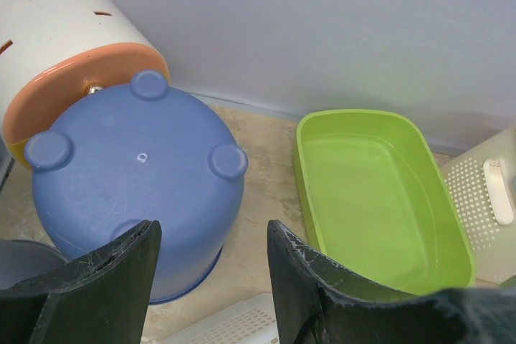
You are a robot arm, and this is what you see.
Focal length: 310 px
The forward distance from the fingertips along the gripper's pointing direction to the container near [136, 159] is 114 millimeters.
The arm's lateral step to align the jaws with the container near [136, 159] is 75 millimeters to the left.
